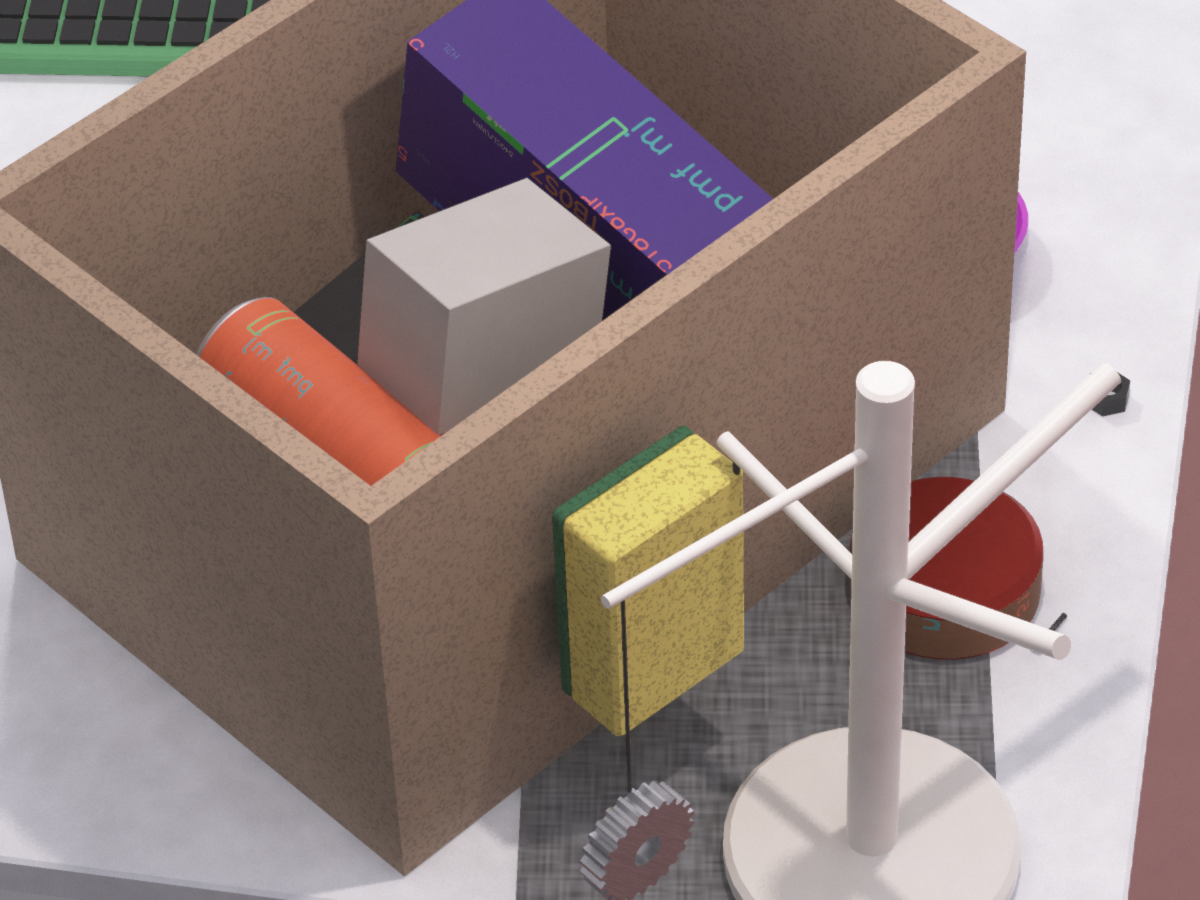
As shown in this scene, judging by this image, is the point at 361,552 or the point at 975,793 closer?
the point at 361,552

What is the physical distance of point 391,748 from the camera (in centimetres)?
169.7

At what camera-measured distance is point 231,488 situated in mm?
1674

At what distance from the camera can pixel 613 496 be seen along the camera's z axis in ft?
5.483

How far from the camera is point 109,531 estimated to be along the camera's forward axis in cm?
179.1

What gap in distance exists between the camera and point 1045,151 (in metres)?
2.059

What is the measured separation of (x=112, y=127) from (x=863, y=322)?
33.2cm

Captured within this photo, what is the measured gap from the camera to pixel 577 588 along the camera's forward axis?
1.684 metres

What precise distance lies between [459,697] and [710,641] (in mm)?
108

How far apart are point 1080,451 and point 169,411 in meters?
0.462

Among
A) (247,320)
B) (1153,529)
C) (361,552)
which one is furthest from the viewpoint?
(1153,529)

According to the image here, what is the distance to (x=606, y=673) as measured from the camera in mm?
1704

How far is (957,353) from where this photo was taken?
1.873 meters

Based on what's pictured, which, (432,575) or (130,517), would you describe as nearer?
(432,575)

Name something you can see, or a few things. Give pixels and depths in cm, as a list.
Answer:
- block (477,299): 169.3 cm

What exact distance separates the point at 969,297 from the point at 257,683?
0.363 metres

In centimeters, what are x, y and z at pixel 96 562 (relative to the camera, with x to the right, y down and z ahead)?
(-22.0, 4.9, 182.1)

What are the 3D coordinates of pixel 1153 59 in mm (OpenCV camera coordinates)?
(280, -197, 2104)
